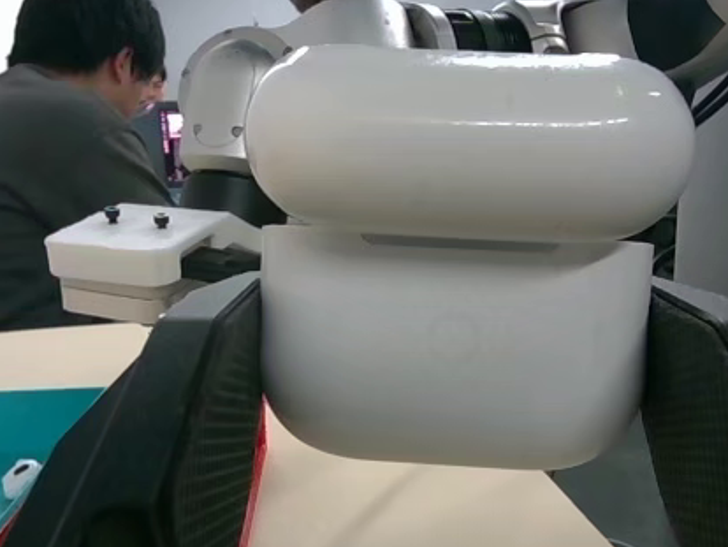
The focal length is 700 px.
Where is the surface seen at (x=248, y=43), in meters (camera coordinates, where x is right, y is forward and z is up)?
(-0.047, 0.281, 0.093)

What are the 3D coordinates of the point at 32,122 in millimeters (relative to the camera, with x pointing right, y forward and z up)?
(-428, 906, 196)

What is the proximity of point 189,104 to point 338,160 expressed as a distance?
22.4 cm

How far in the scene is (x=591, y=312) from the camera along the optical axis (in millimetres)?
81

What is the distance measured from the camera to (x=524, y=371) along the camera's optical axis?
3.22 inches

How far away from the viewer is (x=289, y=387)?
0.09 m

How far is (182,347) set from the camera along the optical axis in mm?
75

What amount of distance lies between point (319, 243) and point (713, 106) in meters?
0.36

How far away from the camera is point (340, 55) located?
7.9 cm

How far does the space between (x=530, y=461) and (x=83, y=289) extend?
0.16 m

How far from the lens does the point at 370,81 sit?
7.6 cm

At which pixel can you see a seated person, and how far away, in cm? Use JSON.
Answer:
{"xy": [18, 182], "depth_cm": 90.2}

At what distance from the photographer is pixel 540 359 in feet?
0.27

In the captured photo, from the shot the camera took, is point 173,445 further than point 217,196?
No

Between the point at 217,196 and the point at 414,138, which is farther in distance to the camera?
the point at 217,196

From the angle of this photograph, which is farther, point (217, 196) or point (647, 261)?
point (217, 196)

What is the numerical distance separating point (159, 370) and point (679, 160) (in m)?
0.06

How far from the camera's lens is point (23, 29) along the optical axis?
37.67 inches
